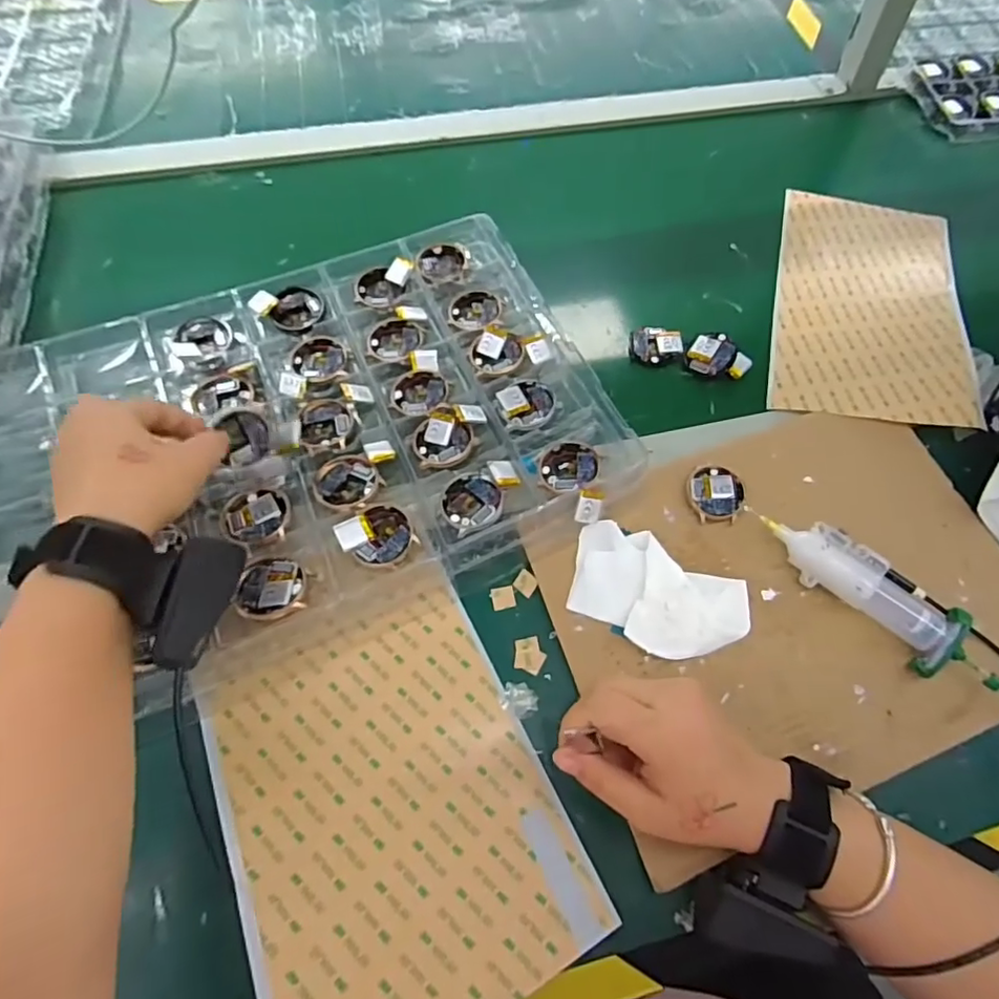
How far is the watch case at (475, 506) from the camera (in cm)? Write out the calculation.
Endpoints: (472, 474), (472, 533)
Real span ≈ 4.2 cm
Span in pixels = 533 - 474 = 59 px
Focal length ≈ 600 px
Depth = focal length · real span / span in pixels = 600 · 4.2 / 59 = 42.7 cm
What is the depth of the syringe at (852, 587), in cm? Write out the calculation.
Endpoints: (758, 516), (965, 653)
Real span ≈ 17.0 cm
Span in pixels = √((965 - 758)² + (653 - 516)²) = 248 px
Depth = focal length · real span / span in pixels = 600 · 17.0 / 248 = 41.1 cm
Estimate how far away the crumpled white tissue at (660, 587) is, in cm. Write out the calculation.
Endpoints: (577, 545), (748, 633)
Real span ≈ 13.0 cm
Span in pixels = √((748 - 577)² + (633 - 545)²) = 192 px
Depth = focal length · real span / span in pixels = 600 · 13.0 / 192 = 40.6 cm
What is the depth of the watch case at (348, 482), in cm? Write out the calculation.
Endpoints: (313, 482), (383, 482)
Real span ≈ 5.0 cm
Span in pixels = 383 - 313 = 70 px
Depth = focal length · real span / span in pixels = 600 · 5.0 / 70 = 42.9 cm
